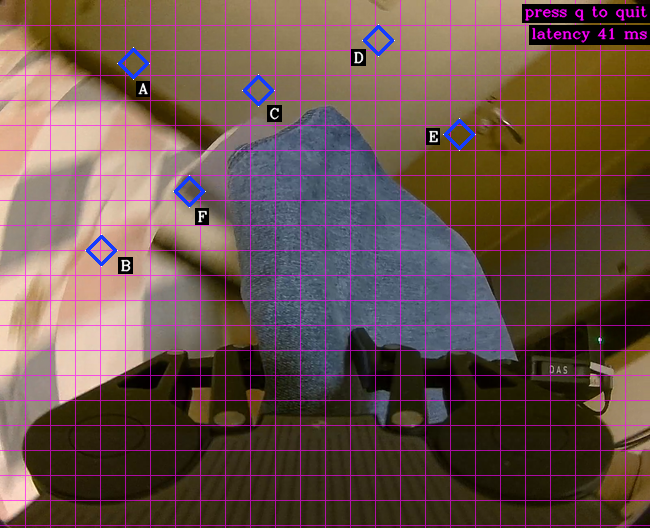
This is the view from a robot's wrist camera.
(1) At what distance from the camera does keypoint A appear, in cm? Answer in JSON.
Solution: {"result_cm": 110.9}
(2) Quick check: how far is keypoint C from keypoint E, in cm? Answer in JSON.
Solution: {"result_cm": 87.5}
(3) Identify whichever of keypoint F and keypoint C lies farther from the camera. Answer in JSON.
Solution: {"result": "keypoint C"}
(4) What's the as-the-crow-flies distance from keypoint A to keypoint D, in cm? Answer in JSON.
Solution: {"result_cm": 123.2}
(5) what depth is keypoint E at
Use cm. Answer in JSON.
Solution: {"result_cm": 90.6}
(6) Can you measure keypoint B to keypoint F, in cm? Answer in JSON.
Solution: {"result_cm": 17.1}
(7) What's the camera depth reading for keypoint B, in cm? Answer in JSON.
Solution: {"result_cm": 35.0}
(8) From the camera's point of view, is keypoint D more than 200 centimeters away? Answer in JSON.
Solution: {"result": false}
